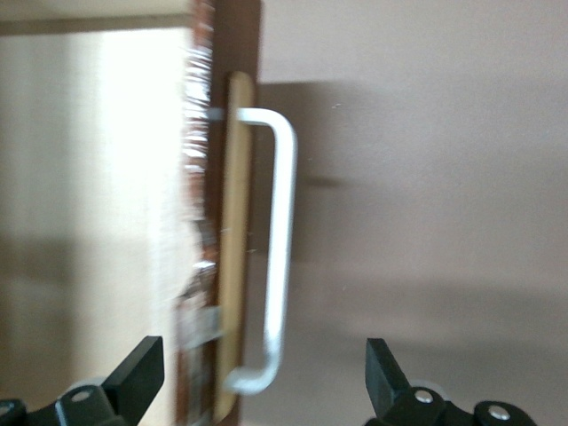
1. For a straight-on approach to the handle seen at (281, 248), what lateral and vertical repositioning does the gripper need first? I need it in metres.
0.007 m to the right and 0.041 m up
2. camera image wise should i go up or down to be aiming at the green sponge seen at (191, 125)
This image doesn't seem to have a green sponge in it.
